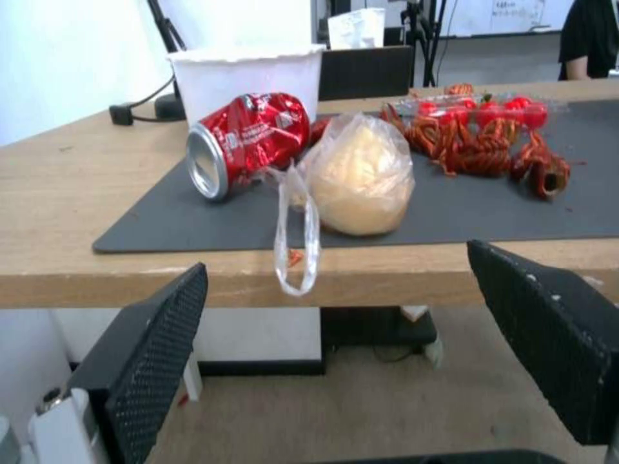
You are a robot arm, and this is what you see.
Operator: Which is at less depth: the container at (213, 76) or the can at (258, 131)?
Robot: the can
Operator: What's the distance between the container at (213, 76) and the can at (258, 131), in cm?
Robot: 10.6 cm
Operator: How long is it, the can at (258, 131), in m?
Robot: 0.141 m
